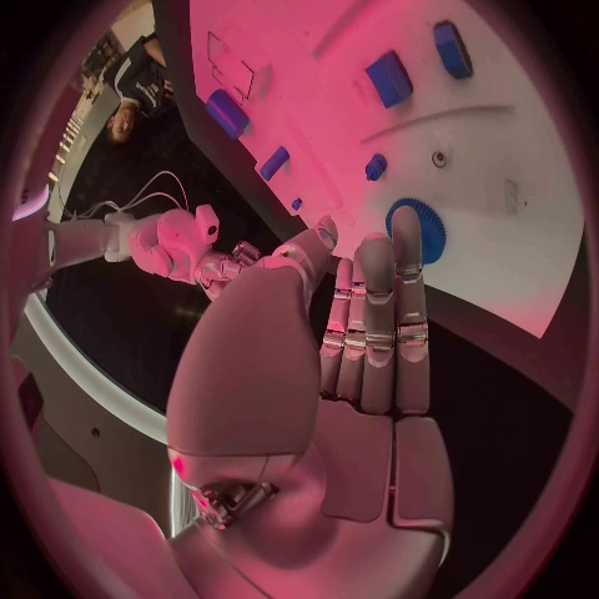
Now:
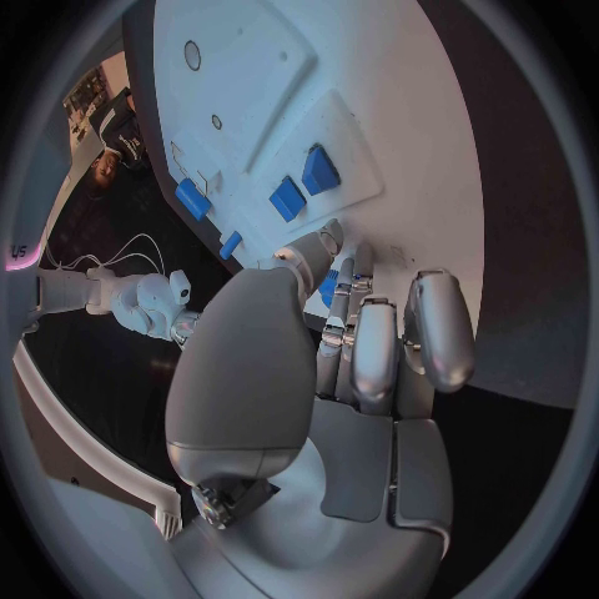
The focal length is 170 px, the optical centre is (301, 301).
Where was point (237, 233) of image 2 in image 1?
[283, 150]
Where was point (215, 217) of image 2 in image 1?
[252, 136]
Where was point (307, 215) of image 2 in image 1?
[411, 110]
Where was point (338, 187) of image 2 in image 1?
[467, 80]
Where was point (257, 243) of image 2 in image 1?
[309, 161]
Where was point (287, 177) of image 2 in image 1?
[391, 53]
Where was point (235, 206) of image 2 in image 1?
[285, 112]
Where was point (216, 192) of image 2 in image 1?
[260, 98]
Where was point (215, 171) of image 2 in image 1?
[264, 63]
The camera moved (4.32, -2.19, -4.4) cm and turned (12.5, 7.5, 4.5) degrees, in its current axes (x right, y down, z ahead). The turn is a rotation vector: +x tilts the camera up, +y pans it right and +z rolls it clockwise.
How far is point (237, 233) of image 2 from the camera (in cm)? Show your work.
Same point in image 1: (283, 150)
Lens distortion: too large to triangulate
Depth ≈ 24.8 cm
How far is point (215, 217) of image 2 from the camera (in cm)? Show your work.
Same point in image 1: (252, 136)
Lens distortion: too large to triangulate
Depth ≈ 29.0 cm
